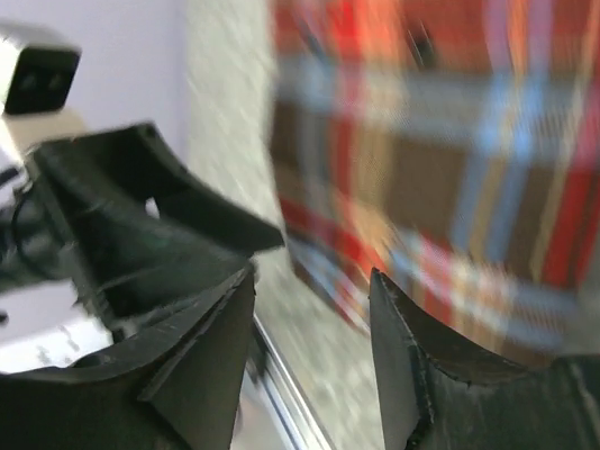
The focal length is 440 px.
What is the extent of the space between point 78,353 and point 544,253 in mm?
471

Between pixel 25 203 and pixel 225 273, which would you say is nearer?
pixel 225 273

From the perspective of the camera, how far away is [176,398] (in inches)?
2.96

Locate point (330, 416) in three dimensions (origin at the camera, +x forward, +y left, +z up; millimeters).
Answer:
(381, -27, -166)

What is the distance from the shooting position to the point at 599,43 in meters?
0.113

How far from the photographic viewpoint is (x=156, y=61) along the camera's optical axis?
2.138 feet

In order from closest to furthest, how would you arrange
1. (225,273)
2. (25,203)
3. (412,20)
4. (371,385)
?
(412,20) < (225,273) < (25,203) < (371,385)

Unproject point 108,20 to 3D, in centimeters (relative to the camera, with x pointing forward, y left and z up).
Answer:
(60.0, 25.5, 27.2)

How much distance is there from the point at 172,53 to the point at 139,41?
4.6 centimetres

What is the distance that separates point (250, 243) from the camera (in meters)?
0.281

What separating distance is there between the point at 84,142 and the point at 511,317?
0.731ft

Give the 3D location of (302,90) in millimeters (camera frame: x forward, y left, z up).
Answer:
(244, -2, 74)

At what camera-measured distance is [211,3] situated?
48.9cm

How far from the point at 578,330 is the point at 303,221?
0.534 feet

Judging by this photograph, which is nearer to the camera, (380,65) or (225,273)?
(380,65)

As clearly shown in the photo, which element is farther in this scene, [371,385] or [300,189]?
[371,385]

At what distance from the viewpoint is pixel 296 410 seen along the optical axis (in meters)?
0.449

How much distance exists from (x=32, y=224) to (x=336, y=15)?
0.670ft

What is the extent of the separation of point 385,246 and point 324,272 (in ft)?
0.245

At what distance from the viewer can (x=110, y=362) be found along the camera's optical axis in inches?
2.87

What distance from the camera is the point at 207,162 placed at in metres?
0.610

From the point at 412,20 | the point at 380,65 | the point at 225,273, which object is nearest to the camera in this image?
the point at 412,20

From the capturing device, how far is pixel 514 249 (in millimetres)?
147
